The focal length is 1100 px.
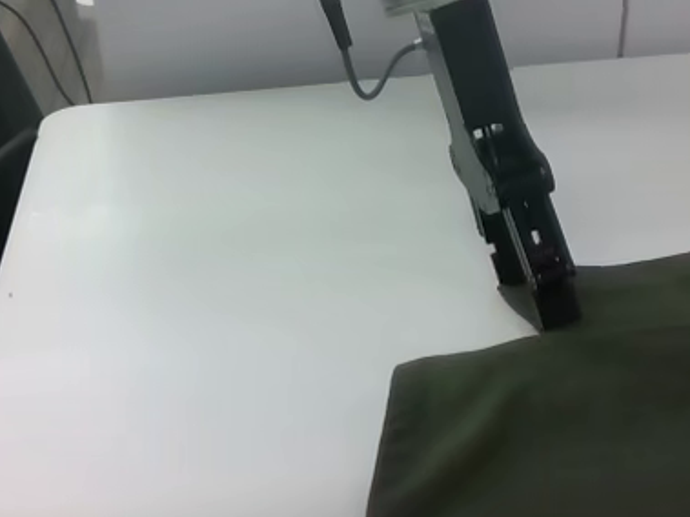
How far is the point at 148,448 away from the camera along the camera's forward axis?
471 millimetres

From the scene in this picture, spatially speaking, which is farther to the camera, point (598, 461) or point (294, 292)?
point (294, 292)

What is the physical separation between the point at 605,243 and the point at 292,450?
9.00 inches

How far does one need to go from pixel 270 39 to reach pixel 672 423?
1.493ft

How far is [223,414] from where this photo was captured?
1.601 ft

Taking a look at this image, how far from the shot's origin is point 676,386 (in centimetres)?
48.9

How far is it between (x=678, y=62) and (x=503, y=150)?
37.8 centimetres

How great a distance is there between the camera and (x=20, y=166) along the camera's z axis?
28.95 inches

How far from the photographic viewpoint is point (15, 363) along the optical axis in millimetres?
526

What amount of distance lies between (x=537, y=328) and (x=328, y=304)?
0.341ft

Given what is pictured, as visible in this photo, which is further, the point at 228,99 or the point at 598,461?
the point at 228,99

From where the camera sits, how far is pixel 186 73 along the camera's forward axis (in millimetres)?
823

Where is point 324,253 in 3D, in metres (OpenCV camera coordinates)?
(-0.011, -0.002, 0.603)

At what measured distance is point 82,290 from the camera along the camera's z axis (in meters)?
0.579

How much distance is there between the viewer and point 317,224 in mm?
632

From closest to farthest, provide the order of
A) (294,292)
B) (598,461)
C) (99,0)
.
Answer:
(598,461), (294,292), (99,0)

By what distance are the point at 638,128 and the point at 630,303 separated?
8.27 inches

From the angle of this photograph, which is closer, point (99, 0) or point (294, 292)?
point (294, 292)

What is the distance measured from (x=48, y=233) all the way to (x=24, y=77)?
1.326 meters

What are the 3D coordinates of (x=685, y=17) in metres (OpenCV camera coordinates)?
(0.250, -0.178, 0.826)

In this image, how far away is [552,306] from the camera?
1.693 feet

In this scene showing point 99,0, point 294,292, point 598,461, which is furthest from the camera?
point 99,0

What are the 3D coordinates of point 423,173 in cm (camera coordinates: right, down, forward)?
(4.8, -5.2, 68.1)
